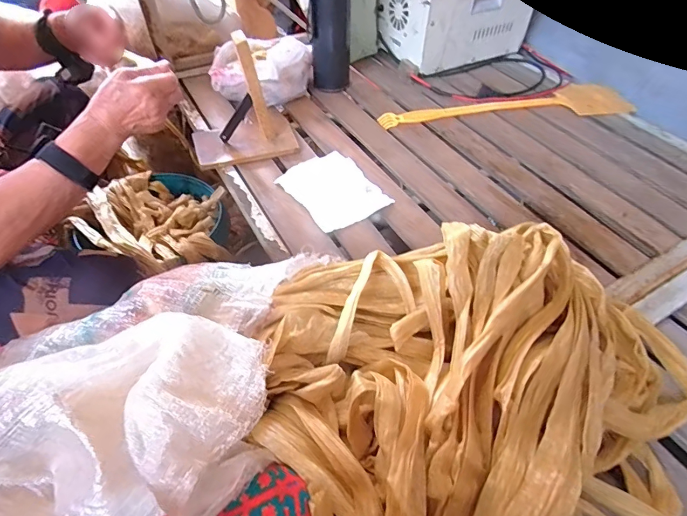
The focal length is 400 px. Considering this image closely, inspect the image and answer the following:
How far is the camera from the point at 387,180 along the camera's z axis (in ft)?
2.148

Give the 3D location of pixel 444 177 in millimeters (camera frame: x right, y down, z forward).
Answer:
(169, -135, 671)

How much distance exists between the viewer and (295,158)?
681 mm

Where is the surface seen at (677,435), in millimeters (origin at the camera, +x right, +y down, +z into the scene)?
(348, 185, 415)

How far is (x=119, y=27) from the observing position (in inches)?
22.73

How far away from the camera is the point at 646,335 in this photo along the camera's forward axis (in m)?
0.457

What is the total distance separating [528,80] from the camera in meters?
0.874

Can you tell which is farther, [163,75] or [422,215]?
[422,215]

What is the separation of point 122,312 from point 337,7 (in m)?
0.660

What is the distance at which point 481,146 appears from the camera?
2.379ft

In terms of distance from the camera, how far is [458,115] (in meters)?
0.775

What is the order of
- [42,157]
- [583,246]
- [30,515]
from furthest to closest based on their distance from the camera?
1. [583,246]
2. [42,157]
3. [30,515]

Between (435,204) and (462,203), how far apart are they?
4.3cm

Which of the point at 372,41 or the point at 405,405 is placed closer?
the point at 405,405

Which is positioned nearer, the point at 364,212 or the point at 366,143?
the point at 364,212

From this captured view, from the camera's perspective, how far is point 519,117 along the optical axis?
0.768 metres

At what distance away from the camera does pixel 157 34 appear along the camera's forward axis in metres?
0.813

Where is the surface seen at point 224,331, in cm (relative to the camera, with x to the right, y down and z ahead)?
(-10.8, 6.6, 36.0)

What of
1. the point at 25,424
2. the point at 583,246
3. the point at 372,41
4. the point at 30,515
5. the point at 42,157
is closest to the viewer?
the point at 25,424

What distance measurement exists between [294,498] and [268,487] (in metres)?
0.022

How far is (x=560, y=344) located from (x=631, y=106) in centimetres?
71.1

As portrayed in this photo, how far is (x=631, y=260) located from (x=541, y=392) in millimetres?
325

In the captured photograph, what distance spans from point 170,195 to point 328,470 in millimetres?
640
